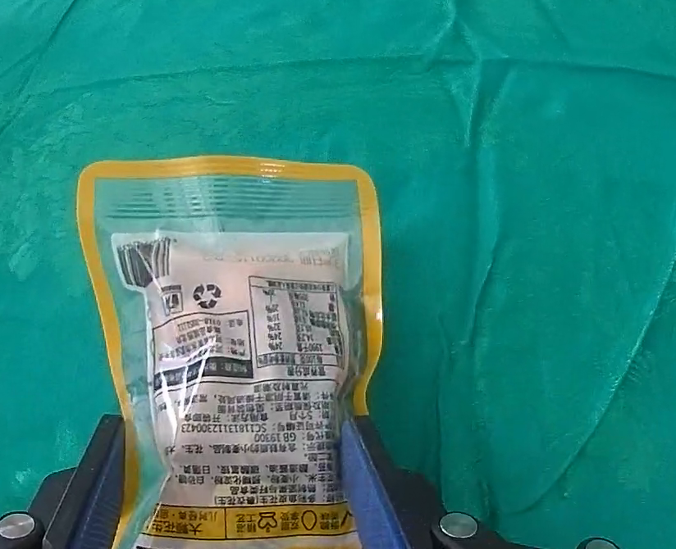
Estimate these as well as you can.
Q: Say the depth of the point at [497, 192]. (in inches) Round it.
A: 7 in
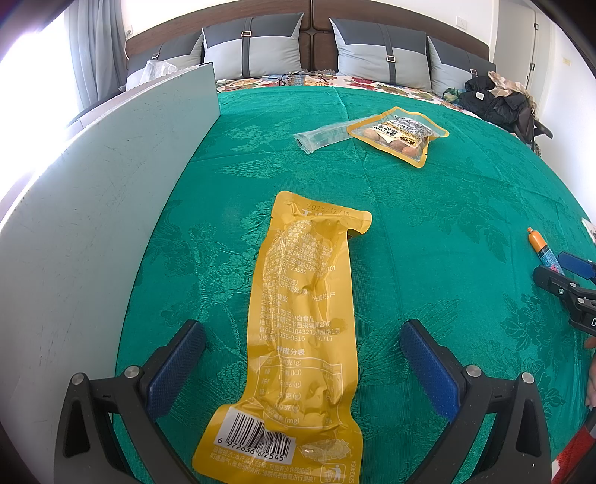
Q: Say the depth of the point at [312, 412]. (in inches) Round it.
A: 3 in
